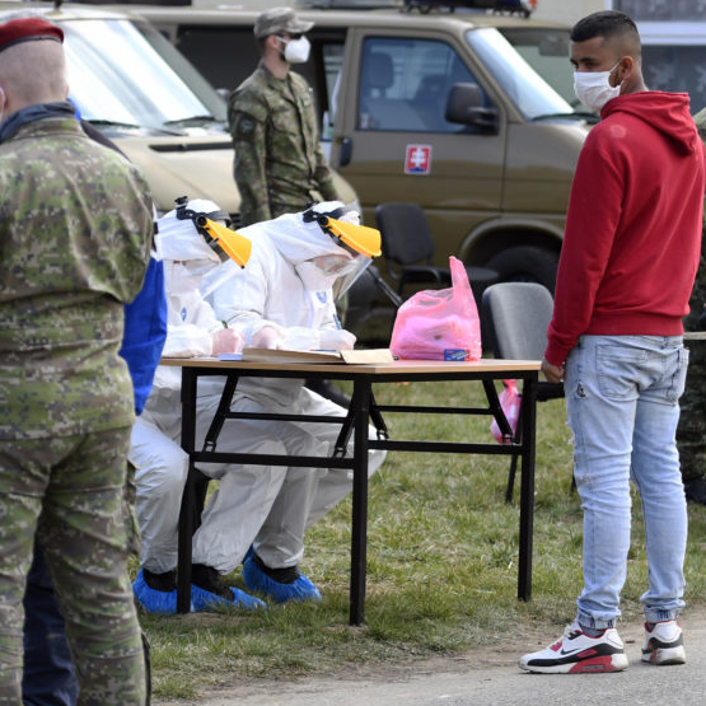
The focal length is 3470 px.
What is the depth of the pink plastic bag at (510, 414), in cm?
1609.0
